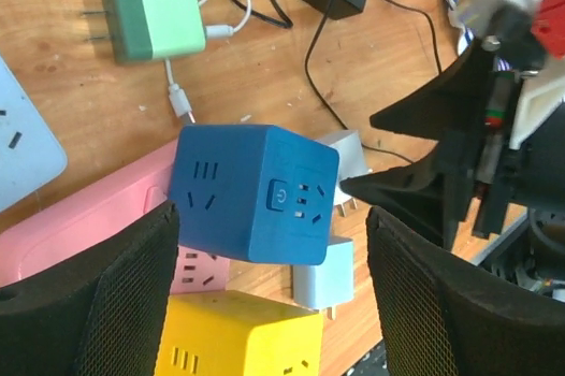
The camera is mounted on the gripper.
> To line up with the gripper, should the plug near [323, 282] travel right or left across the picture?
left
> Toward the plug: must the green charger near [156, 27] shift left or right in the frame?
right
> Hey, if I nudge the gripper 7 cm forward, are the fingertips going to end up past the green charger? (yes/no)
No
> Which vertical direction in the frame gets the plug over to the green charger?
up
